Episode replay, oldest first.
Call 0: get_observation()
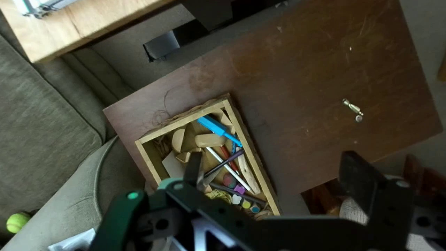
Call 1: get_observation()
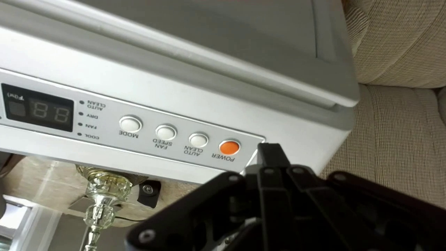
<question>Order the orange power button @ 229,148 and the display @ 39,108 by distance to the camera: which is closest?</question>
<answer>The display</answer>
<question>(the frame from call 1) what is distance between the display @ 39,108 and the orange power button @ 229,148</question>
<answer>~136 mm</answer>
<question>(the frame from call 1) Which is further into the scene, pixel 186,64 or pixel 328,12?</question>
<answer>Pixel 328,12</answer>
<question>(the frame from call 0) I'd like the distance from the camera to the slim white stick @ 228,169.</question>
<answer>~587 mm</answer>
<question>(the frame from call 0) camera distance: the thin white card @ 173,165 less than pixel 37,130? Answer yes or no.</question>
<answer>Yes</answer>
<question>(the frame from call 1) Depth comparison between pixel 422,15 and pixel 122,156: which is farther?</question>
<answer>Pixel 422,15</answer>
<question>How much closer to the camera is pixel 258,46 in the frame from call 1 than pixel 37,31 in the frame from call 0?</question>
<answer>227 mm</answer>
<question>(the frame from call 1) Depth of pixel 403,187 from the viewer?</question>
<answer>~633 mm</answer>
